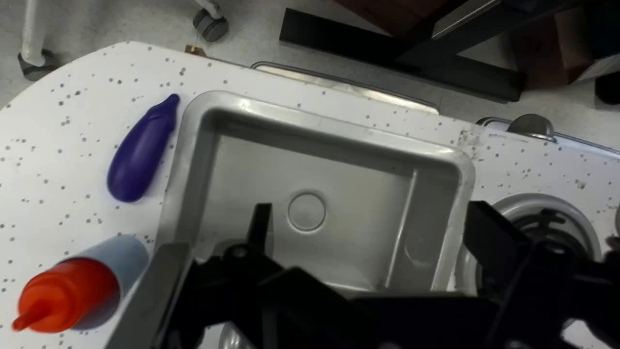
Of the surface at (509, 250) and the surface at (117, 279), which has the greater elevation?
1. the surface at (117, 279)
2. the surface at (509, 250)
2. the surface at (509, 250)
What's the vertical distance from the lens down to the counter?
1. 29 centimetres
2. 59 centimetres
1. 29 centimetres
